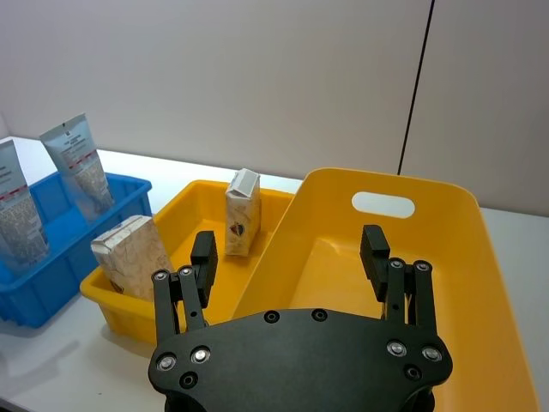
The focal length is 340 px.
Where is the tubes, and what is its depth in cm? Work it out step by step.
Location: (80, 163)
Opposite edges: (64, 179), (99, 159)
Size in pixels = √((99 - 64)² + (179 - 159)²) = 40 px
Real size ≈ 4.9 cm
Depth = focal length · real size / size in pixels = 340 · 4.9 / 40 = 41.7 cm
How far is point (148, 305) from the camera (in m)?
0.31
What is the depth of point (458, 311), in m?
0.32
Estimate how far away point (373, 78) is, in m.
0.47
